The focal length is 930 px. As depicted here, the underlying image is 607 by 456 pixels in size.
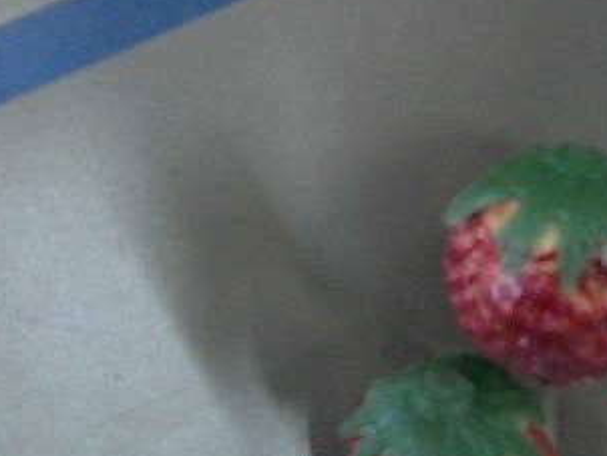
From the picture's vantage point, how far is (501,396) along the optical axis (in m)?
0.14

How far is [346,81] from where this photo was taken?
0.14 m

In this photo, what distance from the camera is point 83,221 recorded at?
0.472ft

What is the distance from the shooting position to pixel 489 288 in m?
0.12

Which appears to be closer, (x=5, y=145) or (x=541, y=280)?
(x=541, y=280)

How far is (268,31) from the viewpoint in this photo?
135 millimetres

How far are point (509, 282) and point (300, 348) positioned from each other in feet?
0.14

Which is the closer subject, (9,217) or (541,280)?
(541,280)

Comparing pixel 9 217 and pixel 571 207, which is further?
pixel 9 217

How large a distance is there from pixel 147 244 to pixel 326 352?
33 millimetres

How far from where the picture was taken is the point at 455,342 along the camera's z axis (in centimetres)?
15.0

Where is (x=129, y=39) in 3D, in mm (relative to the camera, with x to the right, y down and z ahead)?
(-25, -27, 135)

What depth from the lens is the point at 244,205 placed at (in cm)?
14.3

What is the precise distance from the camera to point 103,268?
5.76 inches

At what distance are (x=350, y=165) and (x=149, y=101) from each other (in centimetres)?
3.1

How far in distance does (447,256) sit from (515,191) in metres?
0.02

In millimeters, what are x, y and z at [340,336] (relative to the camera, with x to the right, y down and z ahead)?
(6, 17, 150)

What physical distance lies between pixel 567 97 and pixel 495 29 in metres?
0.01

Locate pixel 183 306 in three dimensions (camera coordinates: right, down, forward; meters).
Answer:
(-0.019, 0.012, 0.148)

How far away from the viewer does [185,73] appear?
5.38 inches
